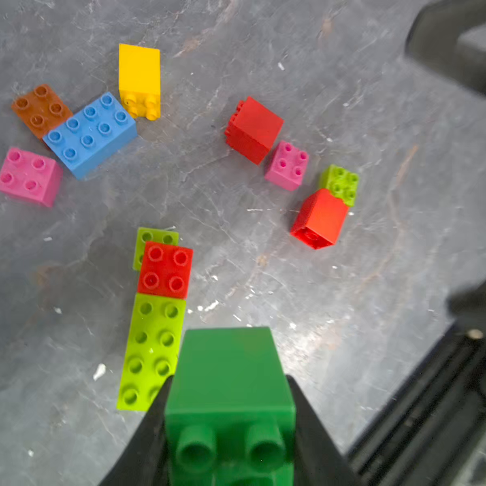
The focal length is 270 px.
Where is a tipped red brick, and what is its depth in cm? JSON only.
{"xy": [253, 128], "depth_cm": 23.9}
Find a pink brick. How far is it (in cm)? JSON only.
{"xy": [28, 177], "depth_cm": 20.1}
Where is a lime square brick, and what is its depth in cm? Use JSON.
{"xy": [342, 183], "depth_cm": 26.6}
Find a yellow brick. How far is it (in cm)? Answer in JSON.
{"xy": [139, 78], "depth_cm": 21.9}
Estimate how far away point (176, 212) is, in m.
0.243
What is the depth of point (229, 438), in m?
0.068
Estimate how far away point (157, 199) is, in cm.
24.1
